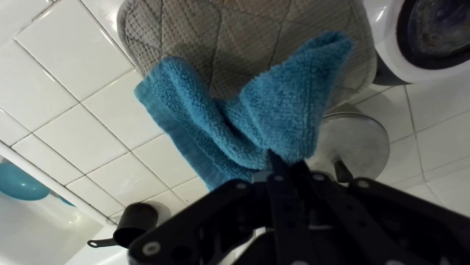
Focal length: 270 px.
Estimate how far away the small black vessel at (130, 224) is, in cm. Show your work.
Real size ~ 12.7 cm
Opposite edges: (101, 246), (154, 207)
Apparent size = sqrt((154 - 101)**2 + (246 - 207)**2) = 66 px
Distance = focal length * real size / apparent size = 270 * 12.7 / 66 = 52.0 cm
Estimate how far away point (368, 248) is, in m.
0.076
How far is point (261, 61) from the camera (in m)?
0.231
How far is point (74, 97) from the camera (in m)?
0.411
